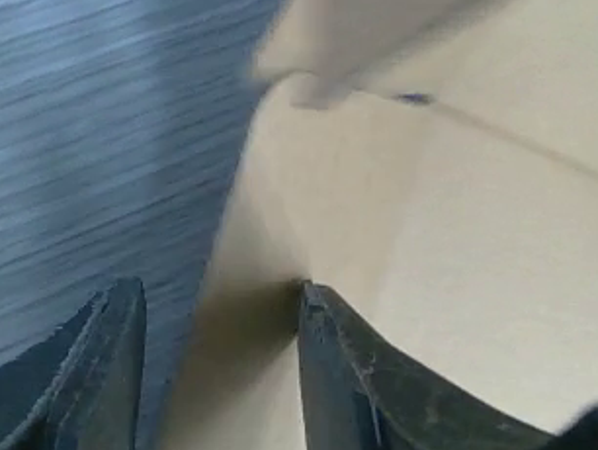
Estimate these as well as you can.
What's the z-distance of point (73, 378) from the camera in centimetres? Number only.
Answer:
9
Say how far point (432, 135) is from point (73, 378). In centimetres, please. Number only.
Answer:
12
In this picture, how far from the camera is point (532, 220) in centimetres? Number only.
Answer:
20
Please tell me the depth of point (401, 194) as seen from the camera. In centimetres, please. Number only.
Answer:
18
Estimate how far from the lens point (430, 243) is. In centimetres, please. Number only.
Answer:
19
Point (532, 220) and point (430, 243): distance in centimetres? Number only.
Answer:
3
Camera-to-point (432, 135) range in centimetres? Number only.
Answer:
19
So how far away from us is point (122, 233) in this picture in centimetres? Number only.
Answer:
18
